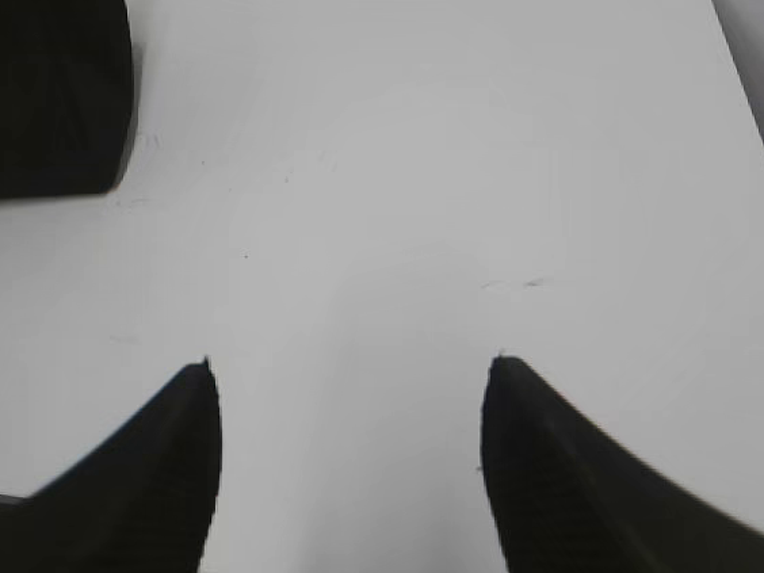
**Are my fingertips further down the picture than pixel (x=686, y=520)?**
No.

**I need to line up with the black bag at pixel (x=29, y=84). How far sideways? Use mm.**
Estimate: 170 mm left.

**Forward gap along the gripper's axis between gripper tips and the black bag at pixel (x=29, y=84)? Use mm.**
276 mm more.

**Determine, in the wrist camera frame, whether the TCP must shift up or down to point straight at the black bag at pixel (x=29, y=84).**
Go up.

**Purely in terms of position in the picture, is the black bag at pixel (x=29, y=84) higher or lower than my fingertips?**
In the picture, the black bag at pixel (x=29, y=84) appears higher than the fingertips.

